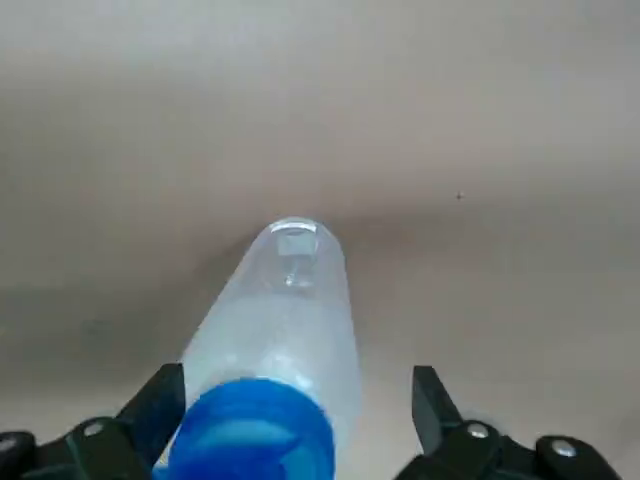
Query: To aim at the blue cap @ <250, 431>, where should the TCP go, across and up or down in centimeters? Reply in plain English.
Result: The in-plane displacement between the gripper axis and the blue cap @ <250, 431> amounts to 1.5 cm left and 0.9 cm down.
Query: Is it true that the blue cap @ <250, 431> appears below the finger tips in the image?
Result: Yes.
